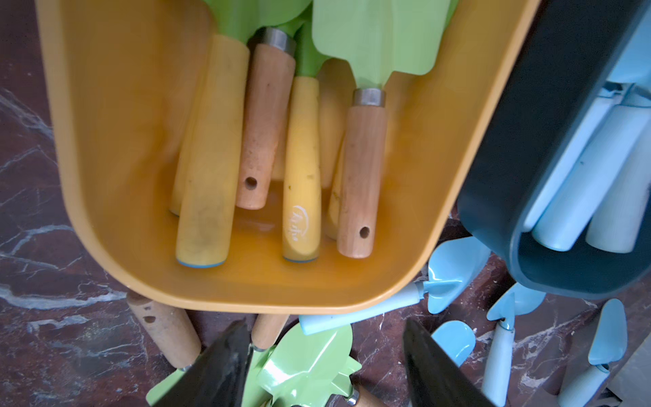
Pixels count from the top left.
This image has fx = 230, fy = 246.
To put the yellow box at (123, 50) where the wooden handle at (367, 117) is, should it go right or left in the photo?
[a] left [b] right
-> [b]
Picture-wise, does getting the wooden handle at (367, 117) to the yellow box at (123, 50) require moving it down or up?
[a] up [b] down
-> [a]
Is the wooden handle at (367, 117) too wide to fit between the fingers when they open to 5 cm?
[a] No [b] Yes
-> [a]
